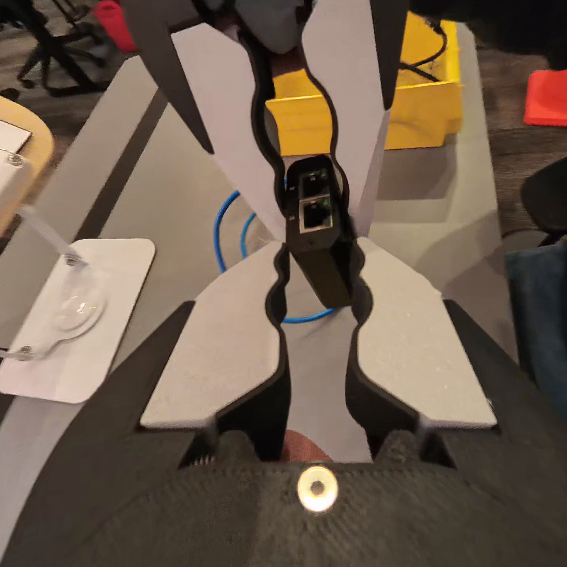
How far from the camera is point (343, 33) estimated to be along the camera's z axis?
0.102 meters

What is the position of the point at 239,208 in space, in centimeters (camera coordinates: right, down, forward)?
(-6.0, -11.1, 47.0)

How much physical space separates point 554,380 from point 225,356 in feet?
1.118

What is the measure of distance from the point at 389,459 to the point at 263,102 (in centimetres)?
13.0

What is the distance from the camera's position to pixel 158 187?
1.786 ft

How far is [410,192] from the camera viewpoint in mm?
389

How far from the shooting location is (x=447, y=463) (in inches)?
2.18

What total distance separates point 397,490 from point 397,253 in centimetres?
34.2

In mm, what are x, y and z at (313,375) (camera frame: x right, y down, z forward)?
(34, 95, 337)

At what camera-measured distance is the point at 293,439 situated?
0.318m

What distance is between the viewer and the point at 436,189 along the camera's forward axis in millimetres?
379

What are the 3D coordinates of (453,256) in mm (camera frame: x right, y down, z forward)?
(193, -31, 338)

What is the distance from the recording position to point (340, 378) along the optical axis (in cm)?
32.7

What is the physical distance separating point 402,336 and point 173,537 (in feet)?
0.193

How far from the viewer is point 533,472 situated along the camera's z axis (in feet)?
0.168

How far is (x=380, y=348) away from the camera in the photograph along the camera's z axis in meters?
0.076

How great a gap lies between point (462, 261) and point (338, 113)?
0.935 ft

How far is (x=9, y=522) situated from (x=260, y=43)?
19.92 inches
